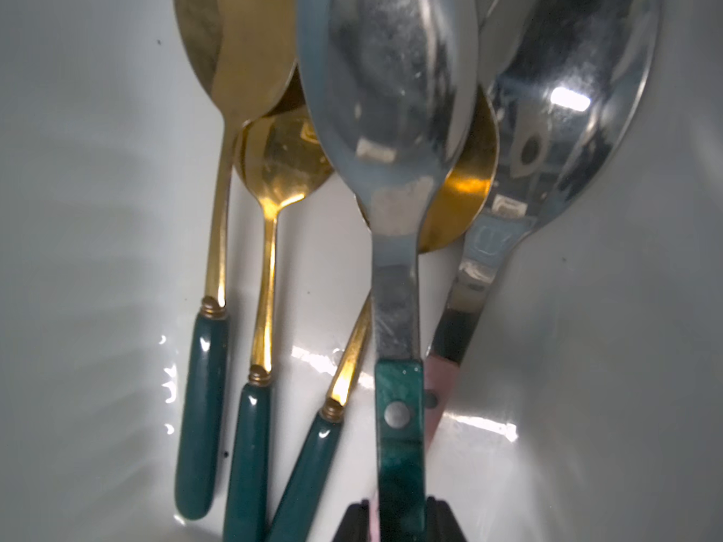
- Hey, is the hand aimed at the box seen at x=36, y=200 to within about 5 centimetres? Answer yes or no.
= No.
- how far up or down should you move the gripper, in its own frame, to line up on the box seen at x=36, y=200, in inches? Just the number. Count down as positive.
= -2.7
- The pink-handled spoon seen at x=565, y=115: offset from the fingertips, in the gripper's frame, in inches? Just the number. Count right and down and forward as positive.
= [+1.9, -3.4, +1.8]
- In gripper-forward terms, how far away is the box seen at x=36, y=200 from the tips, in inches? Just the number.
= 1.0
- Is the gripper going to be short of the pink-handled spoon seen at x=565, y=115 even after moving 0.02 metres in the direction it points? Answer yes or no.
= Yes.
